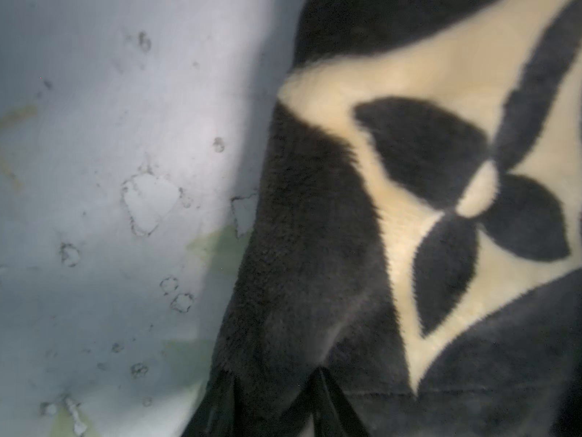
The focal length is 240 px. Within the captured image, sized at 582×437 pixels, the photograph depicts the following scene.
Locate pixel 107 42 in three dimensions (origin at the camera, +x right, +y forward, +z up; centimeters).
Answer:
(-5.6, 7.2, 5.0)

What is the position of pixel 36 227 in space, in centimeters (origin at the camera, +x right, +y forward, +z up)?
(-8.3, 7.4, -0.3)

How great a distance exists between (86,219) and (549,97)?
0.15 metres

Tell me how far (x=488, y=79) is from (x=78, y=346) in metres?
0.15

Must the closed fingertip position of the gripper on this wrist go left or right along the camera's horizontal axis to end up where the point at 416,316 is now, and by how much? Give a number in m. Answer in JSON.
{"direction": "right", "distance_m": 0.052}

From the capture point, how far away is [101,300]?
83 mm

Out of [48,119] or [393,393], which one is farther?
[393,393]

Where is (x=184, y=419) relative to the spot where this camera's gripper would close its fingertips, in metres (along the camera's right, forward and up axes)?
(-0.040, 0.006, -0.027)

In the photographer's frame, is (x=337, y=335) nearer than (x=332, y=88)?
No

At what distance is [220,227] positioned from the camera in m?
0.09

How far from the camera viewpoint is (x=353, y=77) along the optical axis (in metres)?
0.06

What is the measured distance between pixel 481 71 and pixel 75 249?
0.13m

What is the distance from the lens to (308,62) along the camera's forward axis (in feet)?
0.21

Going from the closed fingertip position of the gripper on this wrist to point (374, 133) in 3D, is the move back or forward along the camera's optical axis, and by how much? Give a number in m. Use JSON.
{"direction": "back", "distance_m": 0.025}

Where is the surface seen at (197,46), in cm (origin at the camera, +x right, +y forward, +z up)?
(-3.0, 7.8, 5.2)

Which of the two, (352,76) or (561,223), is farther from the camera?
(561,223)

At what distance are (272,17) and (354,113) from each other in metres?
0.04

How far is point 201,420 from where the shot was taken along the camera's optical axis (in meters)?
0.06

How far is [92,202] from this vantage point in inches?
3.05

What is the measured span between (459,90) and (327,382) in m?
0.09

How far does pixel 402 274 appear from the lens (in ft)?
0.28

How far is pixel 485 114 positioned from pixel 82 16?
0.12 metres

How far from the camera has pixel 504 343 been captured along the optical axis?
0.361 feet

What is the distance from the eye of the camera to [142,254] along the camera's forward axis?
8.4 cm

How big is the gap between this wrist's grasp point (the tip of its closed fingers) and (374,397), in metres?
0.04
